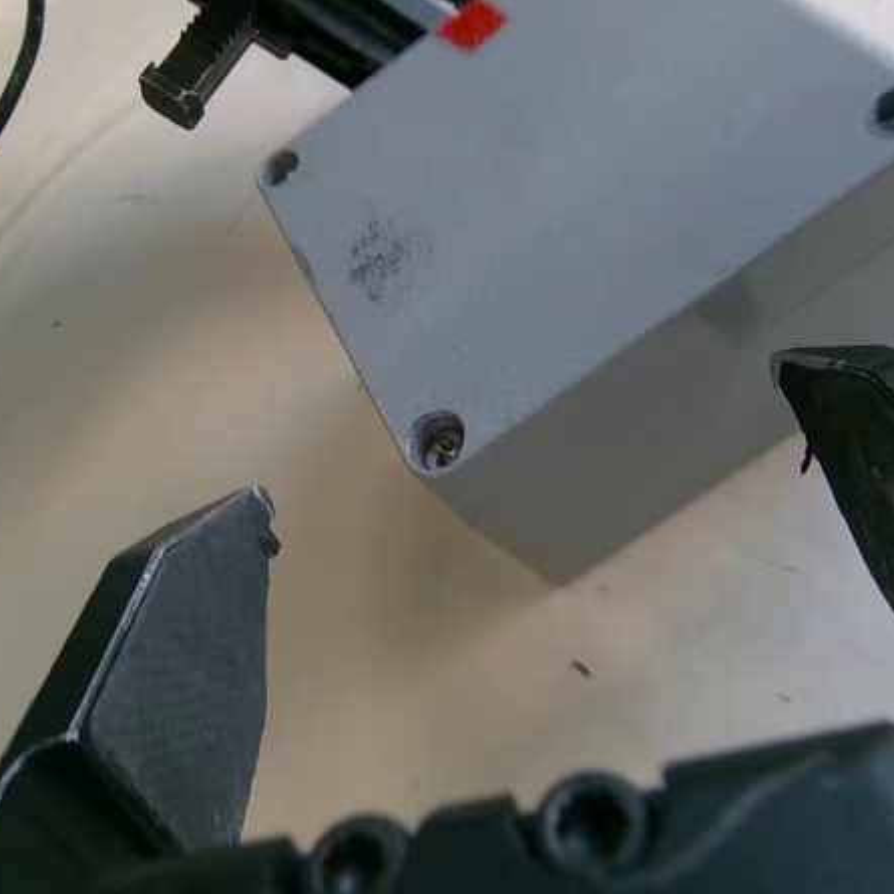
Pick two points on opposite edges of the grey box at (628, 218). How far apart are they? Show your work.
Actual span ≈ 8.1 cm
Endpoints: (378, 409), (859, 42)
Apparent span = sqrt((859 - 378)^2 + (409 - 42)^2) = 605 px
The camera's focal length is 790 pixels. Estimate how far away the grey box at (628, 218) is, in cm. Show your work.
Depth = focal length * actual span / apparent span = 790 * 8.1 / 605 = 10.6 cm
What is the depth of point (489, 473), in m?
0.107
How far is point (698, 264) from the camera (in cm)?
10.0
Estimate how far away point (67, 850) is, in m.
0.062
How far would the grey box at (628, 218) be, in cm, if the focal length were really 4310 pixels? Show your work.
Depth = focal length * actual span / apparent span = 4310 * 8.1 / 605 = 57.7 cm
